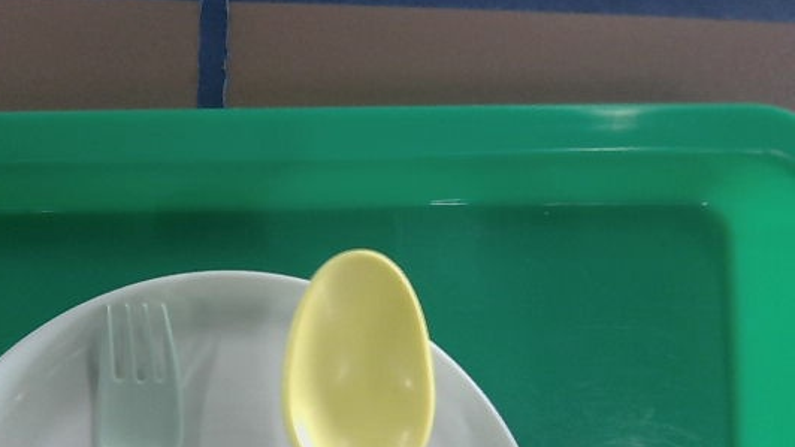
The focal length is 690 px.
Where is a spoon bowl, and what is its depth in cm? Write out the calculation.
Location: (359, 386)
Edges: (284, 421), (432, 421)
Span in pixels = 432 - 284 = 148 px
True span ~ 3.4 cm
Depth = focal length * true span / span in pixels = 690 * 3.4 / 148 = 15.9 cm
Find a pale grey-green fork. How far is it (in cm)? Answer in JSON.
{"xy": [138, 429], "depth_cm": 20.2}
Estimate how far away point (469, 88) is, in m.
0.227
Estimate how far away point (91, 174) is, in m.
0.194
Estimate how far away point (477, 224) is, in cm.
21.9
